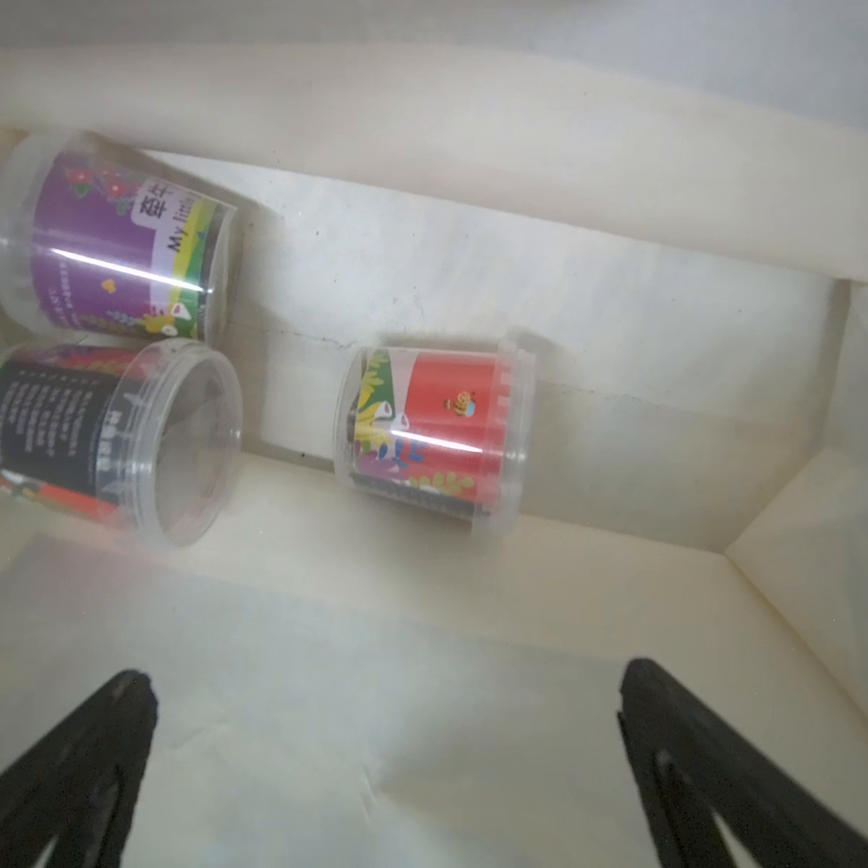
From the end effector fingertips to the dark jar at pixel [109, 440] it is 11.9 centimetres.
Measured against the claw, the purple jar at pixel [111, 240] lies left.
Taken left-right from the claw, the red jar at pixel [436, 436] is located 1.6 centimetres to the right.
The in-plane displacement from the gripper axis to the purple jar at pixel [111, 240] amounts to 10.2 centimetres to the left and 6.4 centimetres up.
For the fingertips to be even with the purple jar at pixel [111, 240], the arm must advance 12.1 centimetres.
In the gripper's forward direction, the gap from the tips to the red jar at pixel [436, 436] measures 10.0 centimetres.
